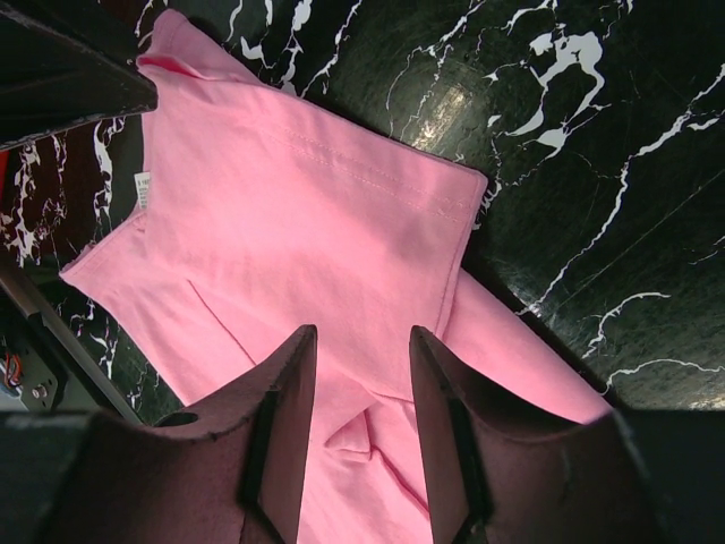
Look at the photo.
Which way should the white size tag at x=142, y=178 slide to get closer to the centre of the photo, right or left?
right

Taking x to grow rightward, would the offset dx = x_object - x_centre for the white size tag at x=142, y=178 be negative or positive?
negative

